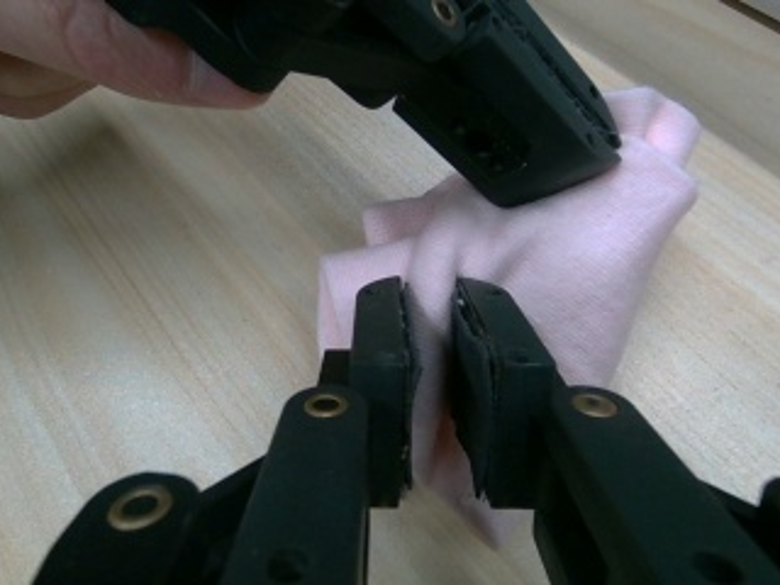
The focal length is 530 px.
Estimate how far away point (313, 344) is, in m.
0.129
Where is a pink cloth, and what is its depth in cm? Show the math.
Pixel: (566, 249)
Endpoints: (397, 202), (622, 347)
Size in pixels = sqrt((622 - 397)**2 + (347 - 202)**2) = 268 px
True size ~ 4.9 cm
Distance from the camera = focal length * true size / size in pixels = 530 * 4.9 / 268 = 9.7 cm
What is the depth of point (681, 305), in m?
0.123
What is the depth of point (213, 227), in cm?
14.7
